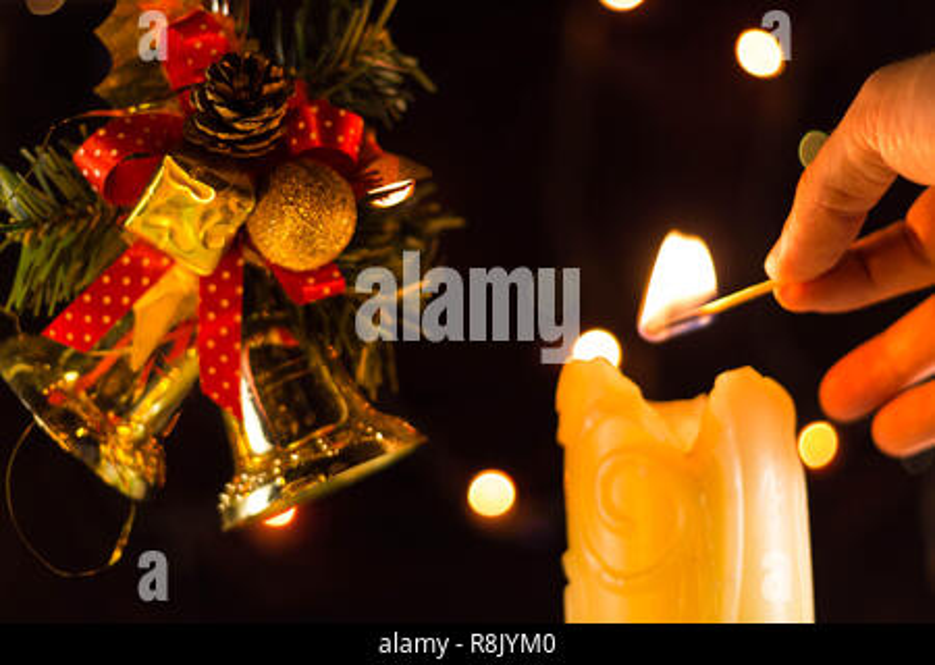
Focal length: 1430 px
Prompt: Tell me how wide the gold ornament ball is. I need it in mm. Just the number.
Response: 30

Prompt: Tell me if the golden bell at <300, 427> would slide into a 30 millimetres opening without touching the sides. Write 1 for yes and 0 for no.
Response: 0

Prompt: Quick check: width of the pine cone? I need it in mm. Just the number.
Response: 29

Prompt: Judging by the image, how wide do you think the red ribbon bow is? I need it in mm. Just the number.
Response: 81

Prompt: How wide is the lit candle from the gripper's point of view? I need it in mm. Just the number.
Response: 68

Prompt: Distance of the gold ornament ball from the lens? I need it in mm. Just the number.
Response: 392

